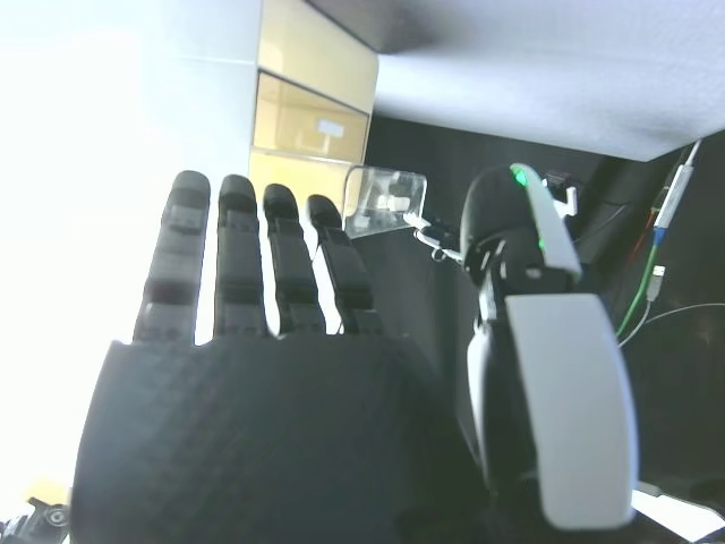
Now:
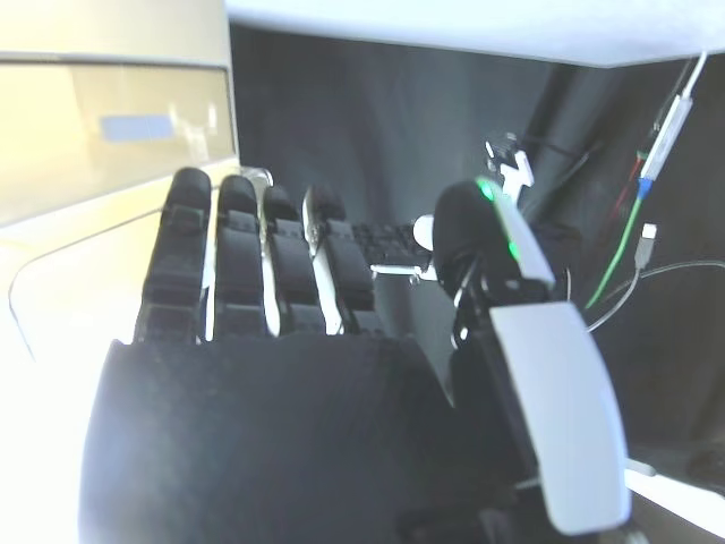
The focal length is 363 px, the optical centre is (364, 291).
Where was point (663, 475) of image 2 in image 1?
[668, 495]
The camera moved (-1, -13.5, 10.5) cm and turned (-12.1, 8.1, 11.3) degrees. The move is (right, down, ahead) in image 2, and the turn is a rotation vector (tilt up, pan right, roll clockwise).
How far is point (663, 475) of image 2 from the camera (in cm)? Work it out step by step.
Same point in image 1: (668, 495)
Lens distortion: too large to triangulate
Depth by eye ≈ 40.5 cm
